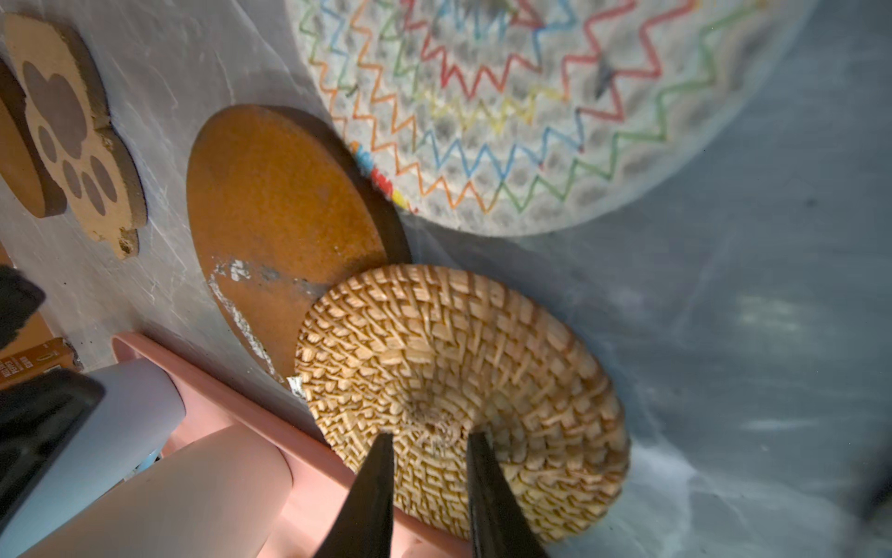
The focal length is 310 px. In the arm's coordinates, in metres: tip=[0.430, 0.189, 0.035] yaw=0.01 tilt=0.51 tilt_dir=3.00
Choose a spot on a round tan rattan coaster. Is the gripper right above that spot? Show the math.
Round tan rattan coaster: at (432, 355)
Spot straight below the gripper: (442, 432)
Error right in the image: about -0.003 m
Error up in the image: about 0.028 m
Image right, in the arm's axes = (cos(yaw), sin(yaw)) = (cos(0.01), sin(0.01)) = (1.000, 0.010)
Image up, in the arm's axes = (-sin(yaw), cos(yaw)) = (-0.010, 1.000)
Move = error right * image right + error up * image up = -0.003 * (1.000, 0.010) + 0.028 * (-0.010, 1.000) = (-0.003, 0.028) m
Goal = tip + move = (0.430, 0.189) + (-0.003, 0.028) = (0.427, 0.217) m
Length of the move = sqrt((-0.003)^2 + 0.028^2) = 0.028 m
Lined up (within 0.02 m)? 0.028 >= 0.02, so no
